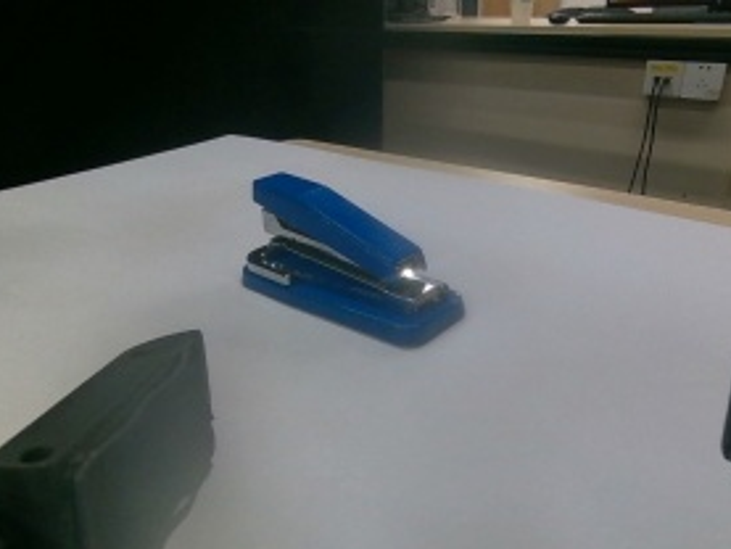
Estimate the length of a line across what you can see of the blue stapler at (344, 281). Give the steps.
True span: about 5.6 cm
Edges: (330, 318), (371, 217)
Span in the image = sqrt((371 - 330)^2 + (318 - 217)^2) = 109 px
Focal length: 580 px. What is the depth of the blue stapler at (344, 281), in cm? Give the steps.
Distance = focal length * true span / span in the image = 580 * 5.6 / 109 = 29.8 cm
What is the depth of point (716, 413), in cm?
22.7
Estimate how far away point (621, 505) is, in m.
0.189
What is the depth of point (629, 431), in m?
0.220
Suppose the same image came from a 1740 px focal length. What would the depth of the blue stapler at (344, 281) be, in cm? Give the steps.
Distance = focal length * true span / span in the image = 1740 * 5.6 / 109 = 89.4 cm
